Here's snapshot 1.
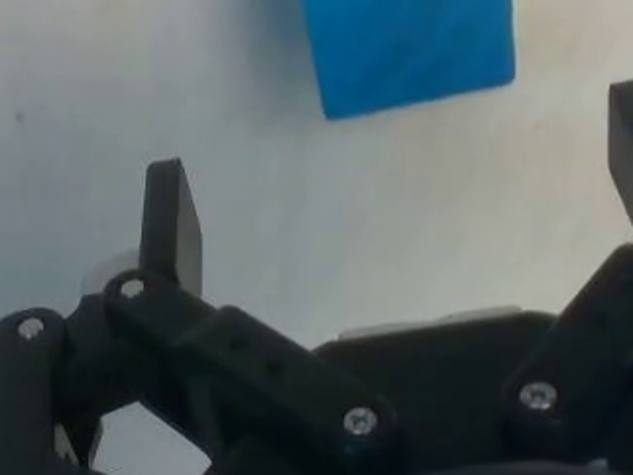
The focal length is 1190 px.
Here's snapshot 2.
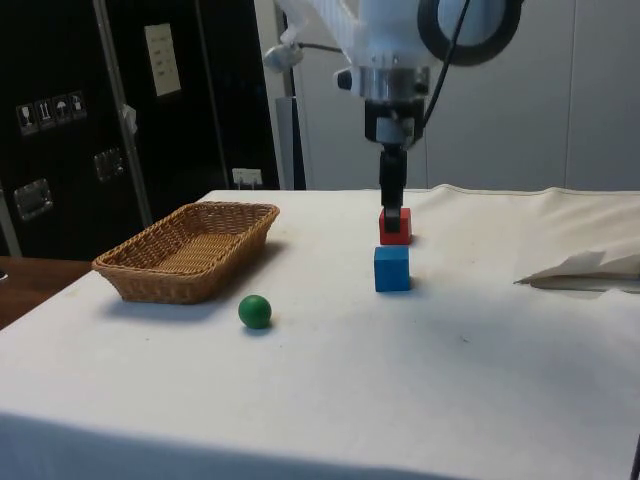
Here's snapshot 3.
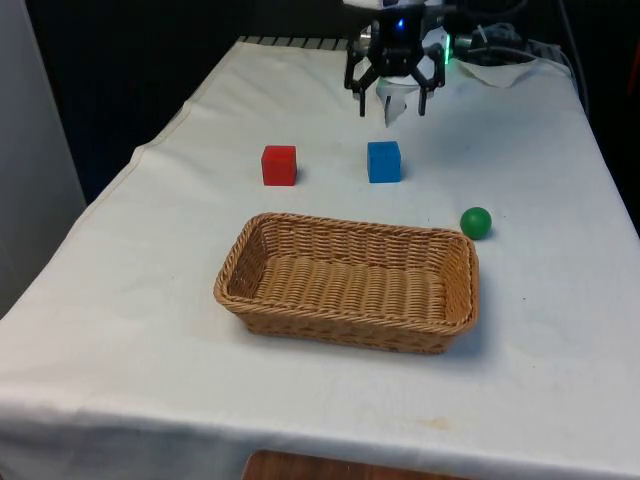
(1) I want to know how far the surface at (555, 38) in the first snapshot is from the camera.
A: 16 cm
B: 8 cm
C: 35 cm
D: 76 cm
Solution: C: 35 cm
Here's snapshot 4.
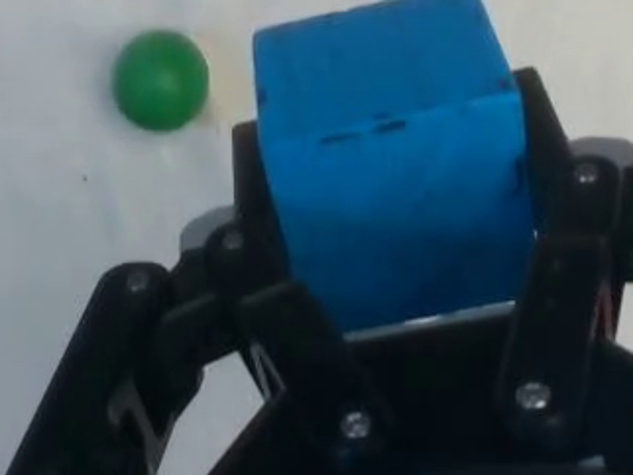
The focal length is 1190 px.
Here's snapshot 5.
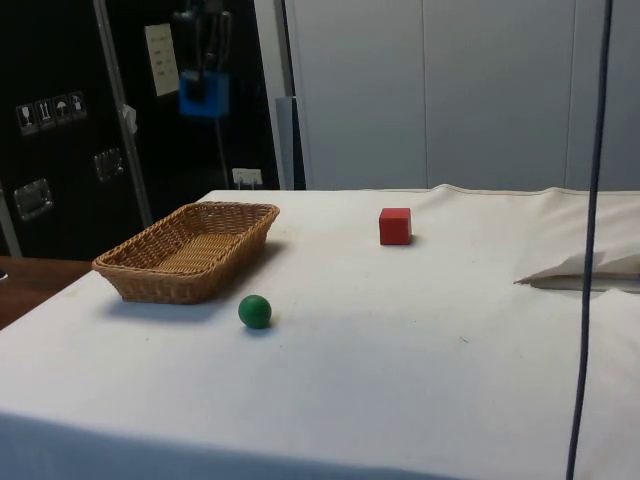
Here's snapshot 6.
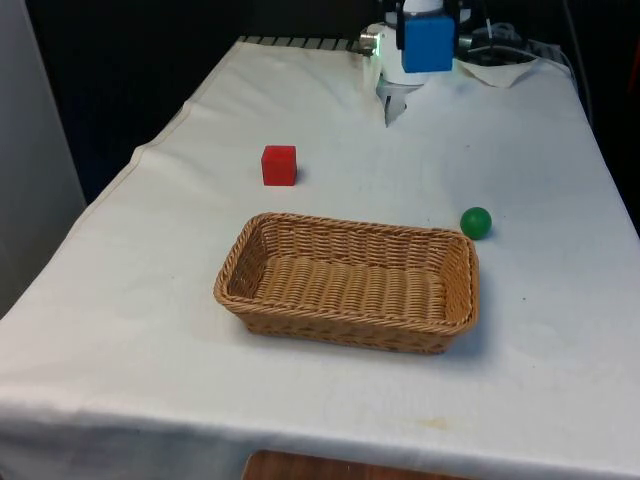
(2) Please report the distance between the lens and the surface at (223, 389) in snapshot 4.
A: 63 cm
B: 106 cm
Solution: A: 63 cm
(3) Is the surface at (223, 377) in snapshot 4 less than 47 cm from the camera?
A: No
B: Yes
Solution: A: No
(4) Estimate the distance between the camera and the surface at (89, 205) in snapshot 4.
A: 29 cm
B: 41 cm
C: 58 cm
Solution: C: 58 cm
